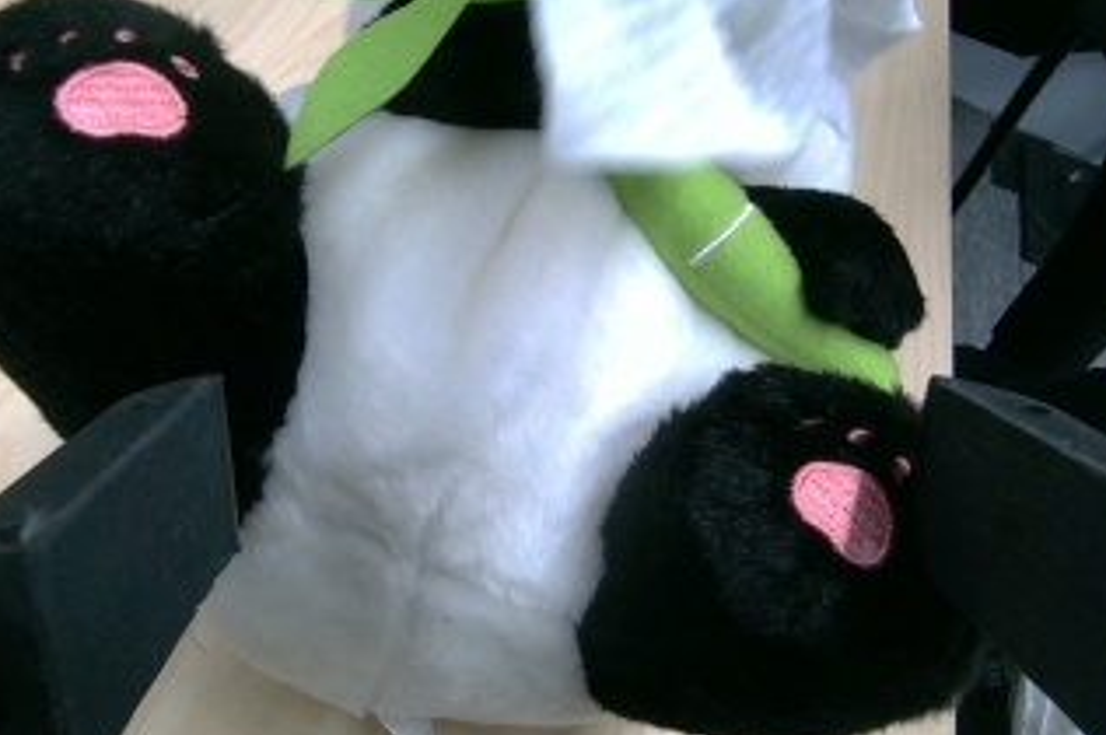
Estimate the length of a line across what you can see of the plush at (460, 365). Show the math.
Real size ≈ 12.6 cm
Edge pixels: (1, 365), (894, 365)
Apparent size = 894 − 1 = 893 px
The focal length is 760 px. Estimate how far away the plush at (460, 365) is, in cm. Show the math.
Depth = focal length × real size ÷ apparent size = 760 × 12.6 ÷ 893 = 10.7 cm
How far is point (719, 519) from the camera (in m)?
0.09
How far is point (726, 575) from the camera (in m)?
0.09
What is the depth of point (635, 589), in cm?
9.7
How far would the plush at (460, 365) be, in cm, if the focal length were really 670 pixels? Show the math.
Depth = focal length × real size ÷ apparent size = 670 × 12.6 ÷ 893 = 9.5 cm
